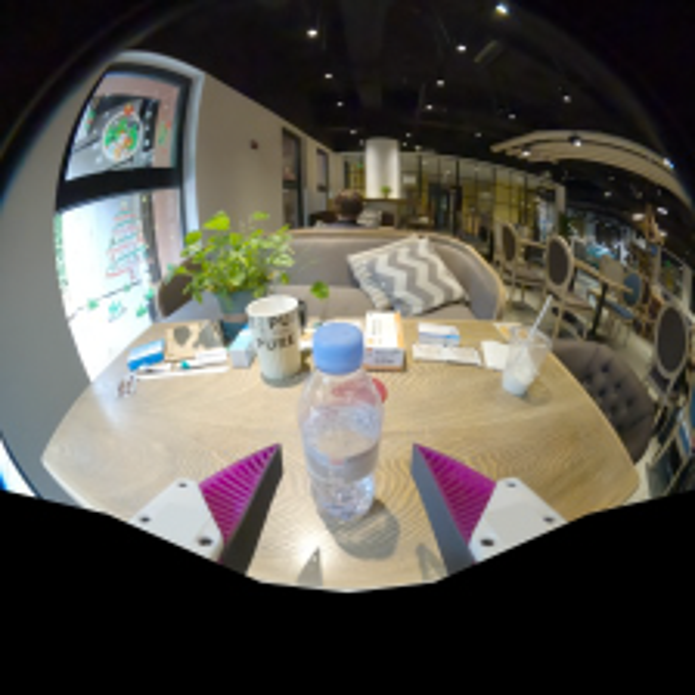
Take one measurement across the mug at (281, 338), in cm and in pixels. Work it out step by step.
Real span ≈ 7.4 cm
Edges: (257, 341), (300, 337)
Span in the image = √((300 − 257)² + (341 − 337)²) = 43 px
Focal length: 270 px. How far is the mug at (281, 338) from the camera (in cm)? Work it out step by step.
Depth = focal length × real span / span in the image = 270 × 7.4 / 43 = 46.5 cm
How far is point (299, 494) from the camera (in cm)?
28.2
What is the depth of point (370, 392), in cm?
18.2
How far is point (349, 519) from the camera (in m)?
0.244
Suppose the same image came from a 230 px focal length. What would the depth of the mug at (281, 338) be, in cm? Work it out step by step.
Depth = focal length × real span / span in the image = 230 × 7.4 / 43 = 39.6 cm
